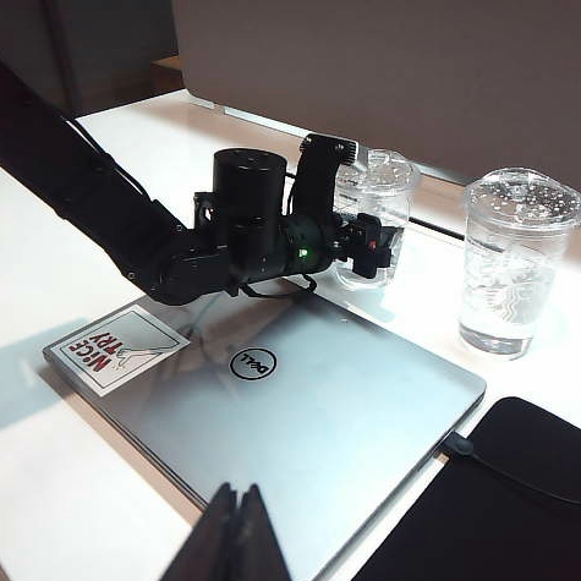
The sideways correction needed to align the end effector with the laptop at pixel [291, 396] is 0.1 cm to the right.
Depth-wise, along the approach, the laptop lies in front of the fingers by 27.5 cm.
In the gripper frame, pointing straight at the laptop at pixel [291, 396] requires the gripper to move down.
